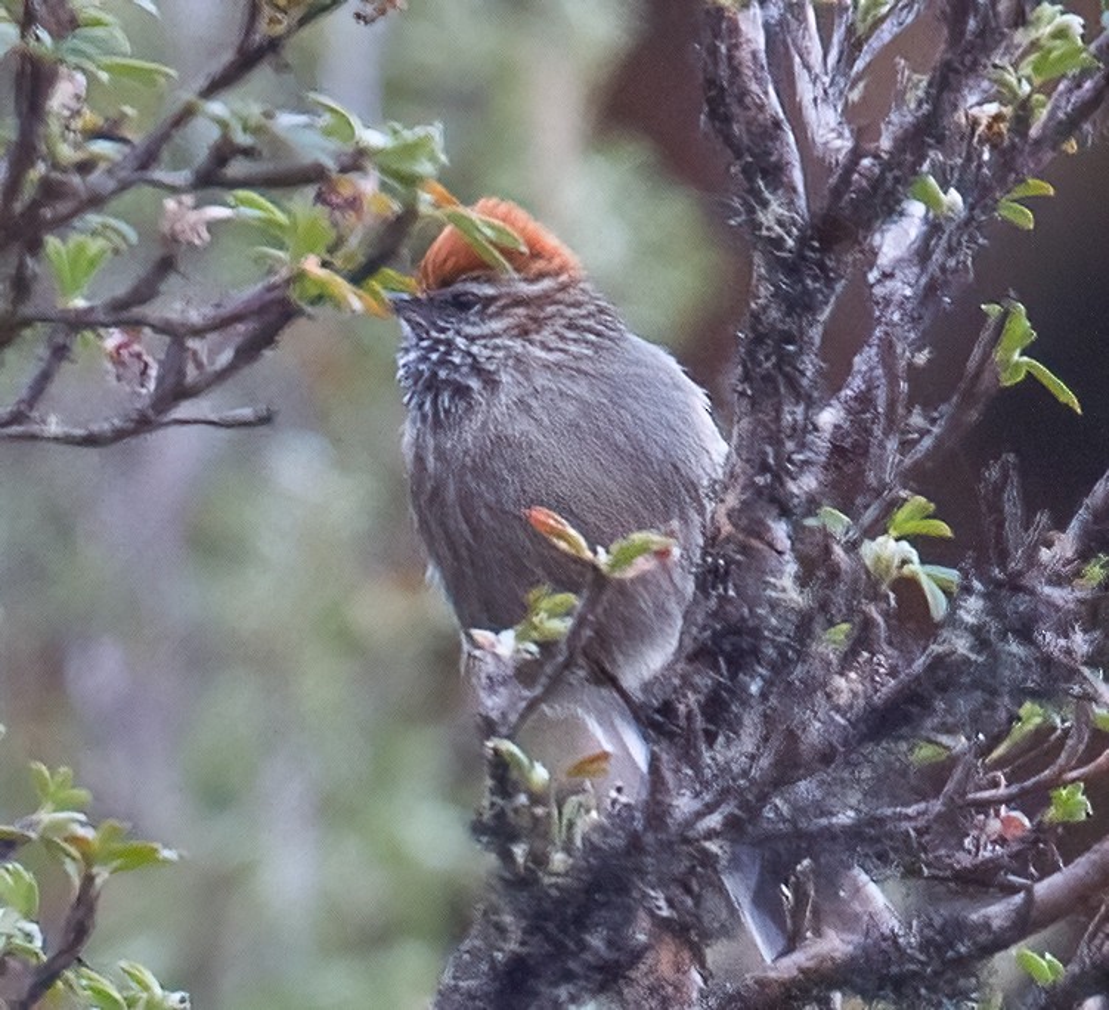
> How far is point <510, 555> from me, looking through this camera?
around 42.8 cm
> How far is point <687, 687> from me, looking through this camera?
around 31.1 cm
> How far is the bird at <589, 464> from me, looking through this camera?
around 42.6 cm
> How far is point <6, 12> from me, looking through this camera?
around 27.2 cm
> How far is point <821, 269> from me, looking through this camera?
around 29.7 cm
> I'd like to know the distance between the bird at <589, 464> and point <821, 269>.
around 13.2 cm
